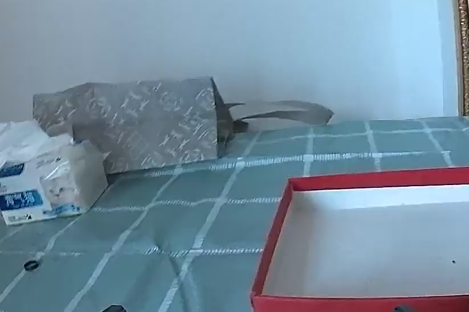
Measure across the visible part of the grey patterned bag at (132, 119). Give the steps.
Real size: about 12.5 cm
Endpoints: (131, 82), (135, 170)
Size in the image = sqrt((135 - 131)^2 + (170 - 82)^2) = 88 px
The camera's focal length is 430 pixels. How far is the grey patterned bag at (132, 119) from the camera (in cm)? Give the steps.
Distance from the camera = focal length * real size / size in the image = 430 * 12.5 / 88 = 61.1 cm
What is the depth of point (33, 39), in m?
0.842
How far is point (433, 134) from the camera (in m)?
0.587
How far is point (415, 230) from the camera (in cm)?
35.5
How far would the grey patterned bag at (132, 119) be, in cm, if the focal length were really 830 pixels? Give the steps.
Distance from the camera = focal length * real size / size in the image = 830 * 12.5 / 88 = 117.9 cm
